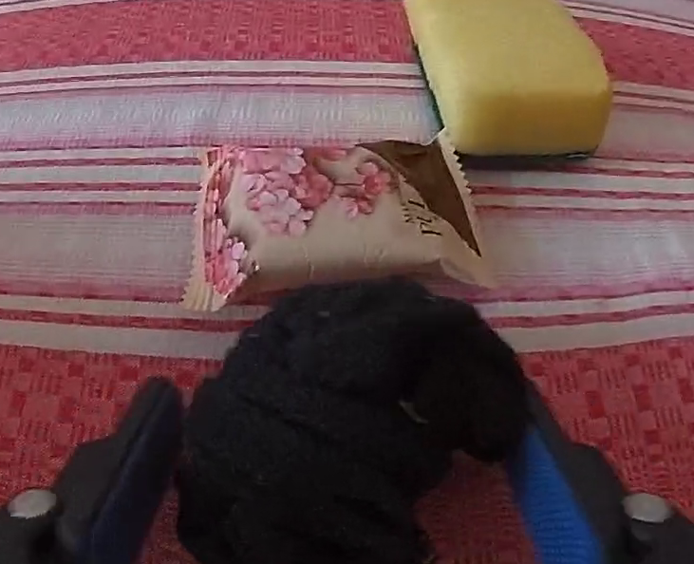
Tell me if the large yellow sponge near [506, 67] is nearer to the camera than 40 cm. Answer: Yes
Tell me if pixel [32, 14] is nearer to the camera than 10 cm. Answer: No
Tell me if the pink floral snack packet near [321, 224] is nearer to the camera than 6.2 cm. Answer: No
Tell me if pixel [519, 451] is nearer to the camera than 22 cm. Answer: Yes
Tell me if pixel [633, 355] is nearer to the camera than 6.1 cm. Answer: No
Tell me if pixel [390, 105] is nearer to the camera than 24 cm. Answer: Yes
